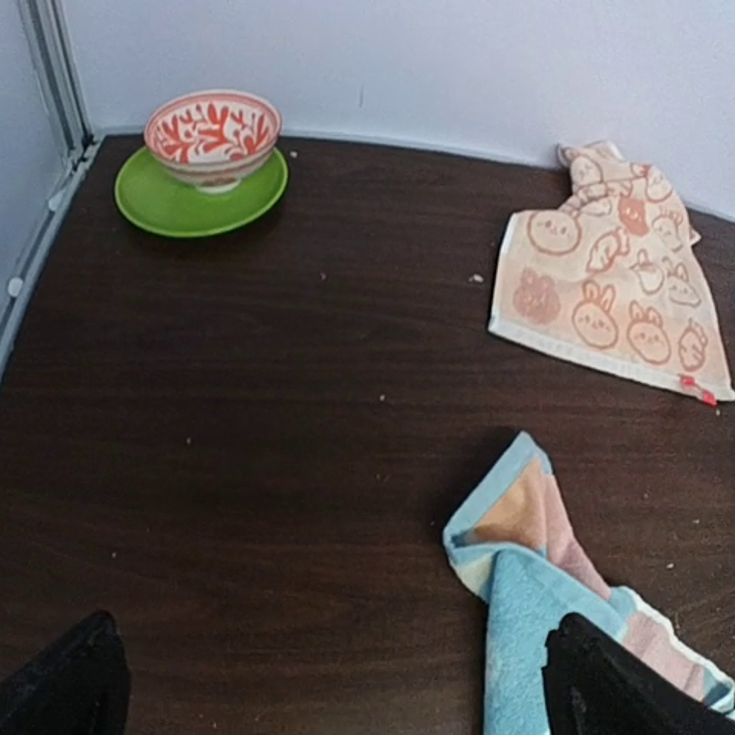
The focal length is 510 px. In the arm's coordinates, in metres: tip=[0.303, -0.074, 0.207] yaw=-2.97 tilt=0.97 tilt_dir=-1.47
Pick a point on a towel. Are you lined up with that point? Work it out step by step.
Towel: at (513, 550)
Spot straight below the gripper: (299, 655)
Error right in the image ≈ 0.117 m
Error up in the image ≈ 0.054 m
Image right, in the arm's axes = (cos(yaw), sin(yaw)) = (cos(-2.97), sin(-2.97)) = (-0.985, -0.171)
Image up, in the arm's axes = (-sin(yaw), cos(yaw)) = (0.171, -0.985)
Move = error right × image right + error up × image up = 0.117 × (-0.985, -0.171) + 0.054 × (0.171, -0.985) = (-0.106, -0.073) m
Goal = tip + move = (0.303, -0.074) + (-0.106, -0.073) = (0.197, -0.147) m
Distance to move = √((-0.106)² + (-0.073)²) = 0.129 m
Lined up (within 0.02 m)? 0.129 ≥ 0.02, so no
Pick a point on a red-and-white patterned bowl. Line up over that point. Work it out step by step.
Red-and-white patterned bowl: at (212, 137)
Spot straight below the gripper: (299, 655)
Error right in the image ≈ -0.100 m
Error up in the image ≈ 0.408 m
Image right, in the arm's axes = (cos(yaw), sin(yaw)) = (cos(-2.97), sin(-2.97)) = (-0.985, -0.171)
Image up, in the arm's axes = (-sin(yaw), cos(yaw)) = (0.171, -0.985)
Move = error right × image right + error up × image up = -0.100 × (-0.985, -0.171) + 0.408 × (0.171, -0.985) = (0.168, -0.385) m
Goal = tip + move = (0.303, -0.074) + (0.168, -0.385) = (0.471, -0.459) m
Distance to move = √(0.168² + (-0.385)²) = 0.420 m
Lined up before moving (within 0.02 m)? 0.420 ≥ 0.02, so no
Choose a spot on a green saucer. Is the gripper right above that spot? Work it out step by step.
Green saucer: at (160, 205)
Spot straight below the gripper: (299, 655)
Error right in the image ≈ -0.132 m
Error up in the image ≈ 0.328 m
Image right, in the arm's axes = (cos(yaw), sin(yaw)) = (cos(-2.97), sin(-2.97)) = (-0.985, -0.171)
Image up, in the arm's axes = (-sin(yaw), cos(yaw)) = (0.171, -0.985)
Move = error right × image right + error up × image up = -0.132 × (-0.985, -0.171) + 0.328 × (0.171, -0.985) = (0.186, -0.301) m
Goal = tip + move = (0.303, -0.074) + (0.186, -0.301) = (0.489, -0.375) m
Distance to move = √(0.186² + (-0.301)²) = 0.354 m
Lined up (within 0.02 m)? 0.354 ≥ 0.02, so no
